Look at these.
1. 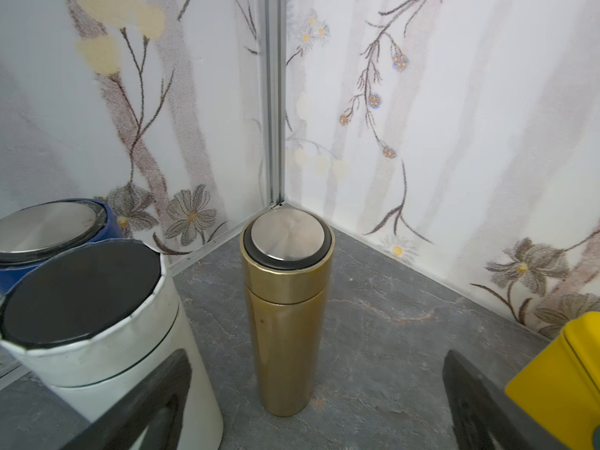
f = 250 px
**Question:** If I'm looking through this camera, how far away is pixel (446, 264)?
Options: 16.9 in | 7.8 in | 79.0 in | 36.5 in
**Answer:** 16.9 in

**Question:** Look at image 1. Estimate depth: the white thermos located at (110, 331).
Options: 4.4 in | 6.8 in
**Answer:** 4.4 in

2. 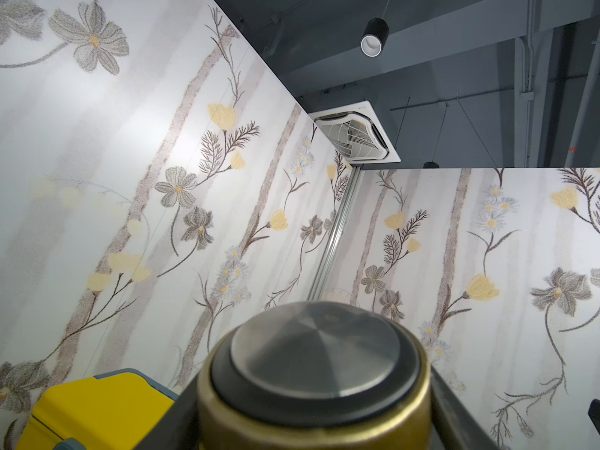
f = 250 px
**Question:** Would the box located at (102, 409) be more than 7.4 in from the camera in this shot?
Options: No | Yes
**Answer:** Yes

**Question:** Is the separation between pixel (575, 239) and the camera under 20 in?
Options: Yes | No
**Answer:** No

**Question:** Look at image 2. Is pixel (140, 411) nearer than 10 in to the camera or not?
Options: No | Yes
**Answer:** No

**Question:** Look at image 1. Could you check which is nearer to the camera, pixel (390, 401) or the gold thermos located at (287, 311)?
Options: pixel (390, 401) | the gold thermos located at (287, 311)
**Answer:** the gold thermos located at (287, 311)

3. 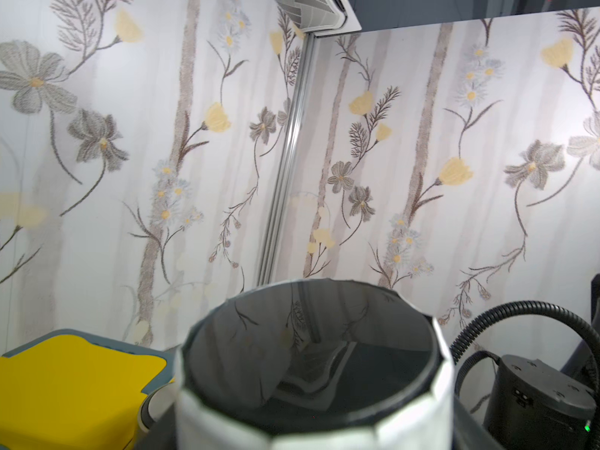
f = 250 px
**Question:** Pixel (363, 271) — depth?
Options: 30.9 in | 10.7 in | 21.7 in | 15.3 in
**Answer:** 30.9 in

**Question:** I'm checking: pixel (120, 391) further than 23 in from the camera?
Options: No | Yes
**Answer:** No

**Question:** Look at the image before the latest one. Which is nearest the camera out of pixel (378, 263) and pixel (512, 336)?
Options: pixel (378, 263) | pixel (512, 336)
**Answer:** pixel (512, 336)

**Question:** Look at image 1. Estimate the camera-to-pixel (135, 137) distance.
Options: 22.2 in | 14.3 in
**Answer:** 14.3 in

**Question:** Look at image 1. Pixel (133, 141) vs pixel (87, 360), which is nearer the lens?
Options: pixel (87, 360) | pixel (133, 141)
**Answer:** pixel (87, 360)

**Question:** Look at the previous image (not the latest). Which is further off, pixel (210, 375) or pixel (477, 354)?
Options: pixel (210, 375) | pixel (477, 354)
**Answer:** pixel (477, 354)

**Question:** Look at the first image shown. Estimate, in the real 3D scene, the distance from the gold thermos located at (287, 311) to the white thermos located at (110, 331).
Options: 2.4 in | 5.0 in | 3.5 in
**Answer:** 3.5 in

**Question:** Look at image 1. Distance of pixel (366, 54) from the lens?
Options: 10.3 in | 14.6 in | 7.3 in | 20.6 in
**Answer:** 14.6 in

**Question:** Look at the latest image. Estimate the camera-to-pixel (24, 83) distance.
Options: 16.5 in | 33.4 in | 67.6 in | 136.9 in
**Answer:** 16.5 in

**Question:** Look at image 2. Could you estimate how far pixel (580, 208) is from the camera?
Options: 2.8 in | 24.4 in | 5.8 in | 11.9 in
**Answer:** 24.4 in

